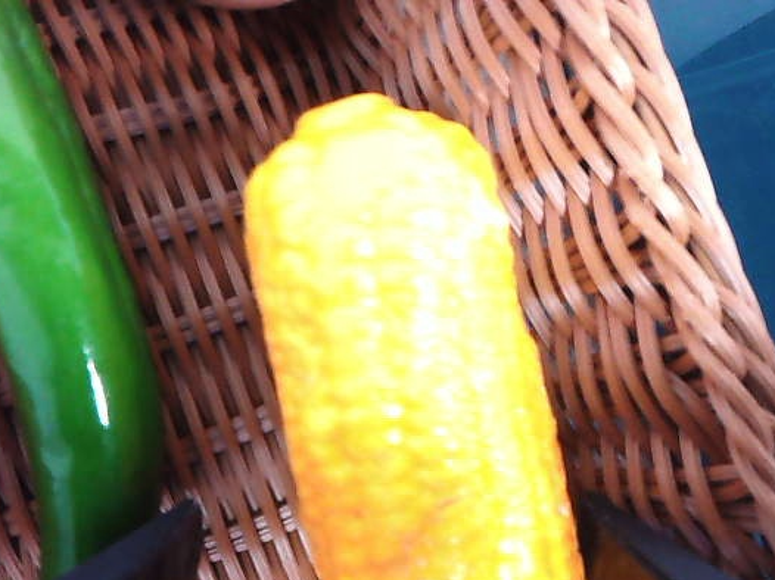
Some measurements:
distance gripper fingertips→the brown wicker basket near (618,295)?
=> 5.5 cm
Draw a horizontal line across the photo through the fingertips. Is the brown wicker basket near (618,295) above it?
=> yes
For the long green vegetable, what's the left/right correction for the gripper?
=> left 5.9 cm
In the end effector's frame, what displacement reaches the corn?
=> right 0.2 cm / up 2.7 cm / back 1.9 cm
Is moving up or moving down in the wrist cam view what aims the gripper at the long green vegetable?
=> up
